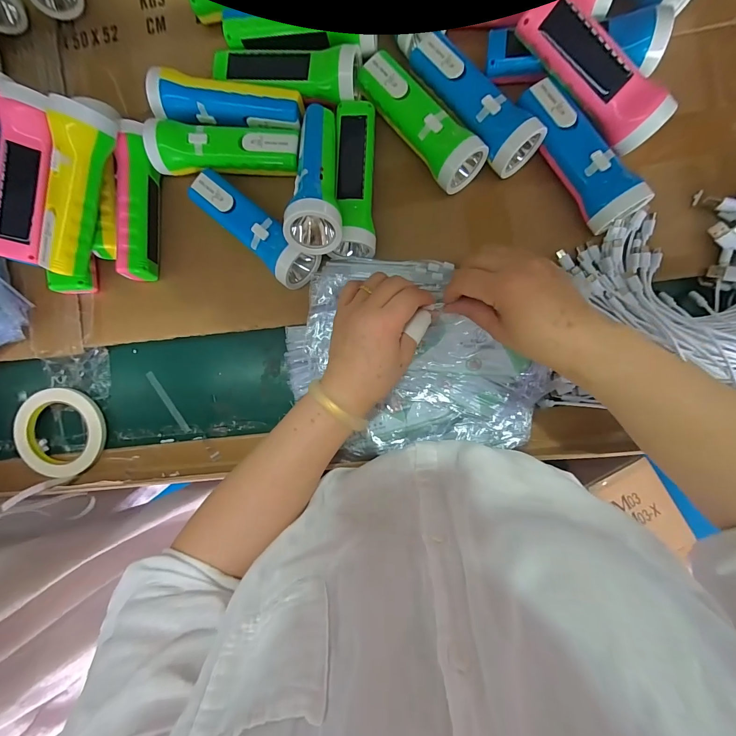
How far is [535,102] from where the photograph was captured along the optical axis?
343 millimetres

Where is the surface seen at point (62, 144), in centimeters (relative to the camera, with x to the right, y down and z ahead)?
(-29.5, -21.6, 33.1)

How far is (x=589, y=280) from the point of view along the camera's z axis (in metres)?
0.338

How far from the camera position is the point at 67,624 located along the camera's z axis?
375 millimetres

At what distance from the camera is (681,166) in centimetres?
36.0

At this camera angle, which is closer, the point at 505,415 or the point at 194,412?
the point at 505,415

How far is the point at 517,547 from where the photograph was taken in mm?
221

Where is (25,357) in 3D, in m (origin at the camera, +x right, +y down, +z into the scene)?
(-0.428, -0.013, 0.427)

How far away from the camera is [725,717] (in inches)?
5.74

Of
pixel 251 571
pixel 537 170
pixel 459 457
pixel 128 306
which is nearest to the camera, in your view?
pixel 251 571

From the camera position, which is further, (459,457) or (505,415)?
(505,415)

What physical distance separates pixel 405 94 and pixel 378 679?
18.53 inches

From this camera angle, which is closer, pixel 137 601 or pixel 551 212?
pixel 137 601

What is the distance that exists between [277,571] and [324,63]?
0.483 m

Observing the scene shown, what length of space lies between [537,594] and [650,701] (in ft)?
0.178

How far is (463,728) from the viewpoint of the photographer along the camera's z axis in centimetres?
14.9

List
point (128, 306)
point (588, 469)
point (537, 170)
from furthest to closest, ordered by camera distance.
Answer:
1. point (588, 469)
2. point (128, 306)
3. point (537, 170)

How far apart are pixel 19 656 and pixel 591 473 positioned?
934mm

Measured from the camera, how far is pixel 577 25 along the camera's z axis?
1.005ft

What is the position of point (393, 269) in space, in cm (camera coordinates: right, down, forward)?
(2.6, -10.1, 35.0)

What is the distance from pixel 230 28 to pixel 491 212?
0.337 metres

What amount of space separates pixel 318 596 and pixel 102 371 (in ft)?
1.334

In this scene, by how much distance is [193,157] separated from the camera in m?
0.369
